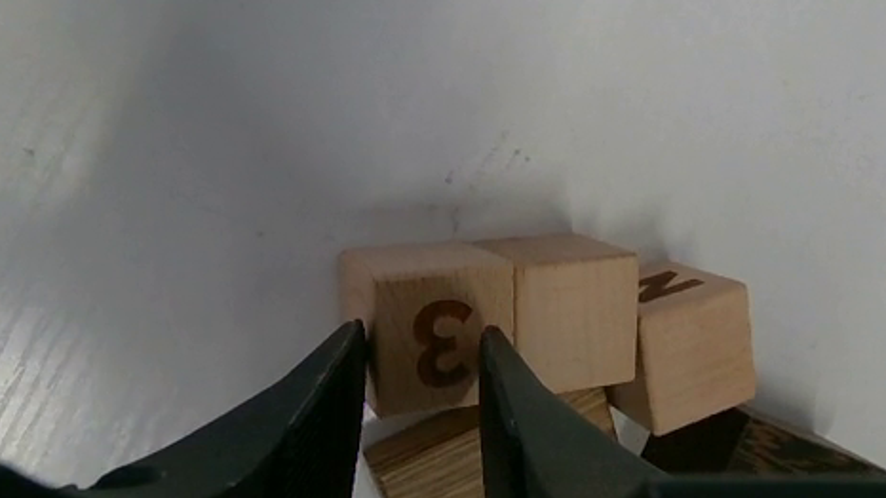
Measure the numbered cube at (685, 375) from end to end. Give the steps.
Physical span ≈ 3.7 cm
Endpoints: (671, 431), (713, 276)
Span in the image = √((713 - 671)² + (431 - 276)²) = 161 px
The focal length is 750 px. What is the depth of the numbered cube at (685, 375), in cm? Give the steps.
Depth = focal length · physical span / span in the image = 750 · 3.7 / 161 = 17.2 cm
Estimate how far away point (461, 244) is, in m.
0.170
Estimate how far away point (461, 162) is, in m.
0.173
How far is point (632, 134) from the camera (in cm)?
18.7
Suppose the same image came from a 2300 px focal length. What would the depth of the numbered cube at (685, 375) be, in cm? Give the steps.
Depth = focal length · physical span / span in the image = 2300 · 3.7 / 161 = 52.9 cm
